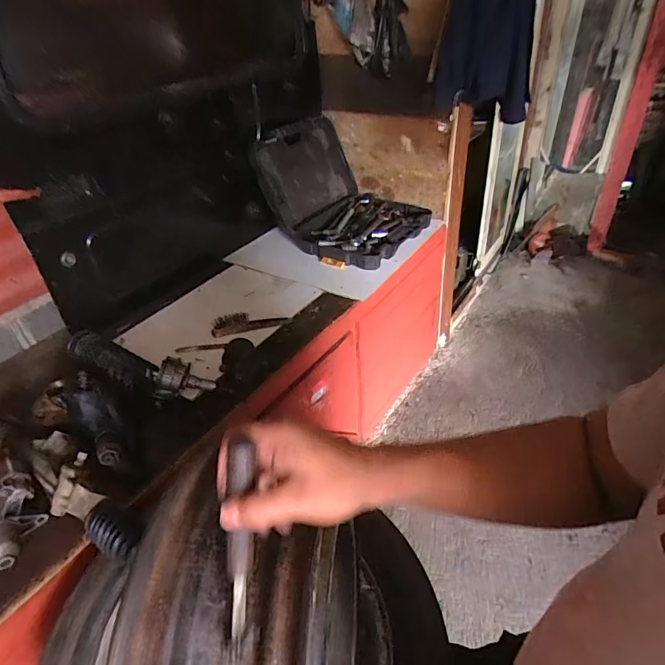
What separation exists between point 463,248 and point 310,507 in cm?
213.7

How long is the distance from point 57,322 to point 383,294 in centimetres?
93.3

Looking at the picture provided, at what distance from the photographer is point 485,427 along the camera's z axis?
1716 millimetres

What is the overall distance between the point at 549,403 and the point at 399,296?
30.16 inches

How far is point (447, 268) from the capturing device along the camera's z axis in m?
1.779

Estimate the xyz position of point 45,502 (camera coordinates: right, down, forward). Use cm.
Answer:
(-50.3, 29.8, 76.4)

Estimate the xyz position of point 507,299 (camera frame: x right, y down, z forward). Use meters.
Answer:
(0.914, -0.171, 2.274)

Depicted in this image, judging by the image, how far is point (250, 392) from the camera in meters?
1.026

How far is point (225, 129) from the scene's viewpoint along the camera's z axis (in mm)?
1350

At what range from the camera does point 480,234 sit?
2.320 m

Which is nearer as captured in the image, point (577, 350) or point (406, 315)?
point (406, 315)

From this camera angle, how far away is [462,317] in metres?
2.199

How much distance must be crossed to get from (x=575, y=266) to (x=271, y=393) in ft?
6.597

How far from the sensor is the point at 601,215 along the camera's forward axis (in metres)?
2.389

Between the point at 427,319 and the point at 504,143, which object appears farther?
the point at 504,143

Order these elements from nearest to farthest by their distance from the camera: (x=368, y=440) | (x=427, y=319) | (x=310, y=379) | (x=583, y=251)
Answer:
(x=310, y=379) → (x=368, y=440) → (x=427, y=319) → (x=583, y=251)

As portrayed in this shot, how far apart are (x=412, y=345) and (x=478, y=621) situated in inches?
41.08

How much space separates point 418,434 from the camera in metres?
1.709

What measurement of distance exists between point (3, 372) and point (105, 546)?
25.53 inches

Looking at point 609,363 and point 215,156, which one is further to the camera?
point 609,363

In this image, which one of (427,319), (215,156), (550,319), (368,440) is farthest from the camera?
(550,319)

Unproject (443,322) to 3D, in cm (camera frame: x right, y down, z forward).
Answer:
(48.3, -4.3, 189.4)

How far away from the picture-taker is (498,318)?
2182mm
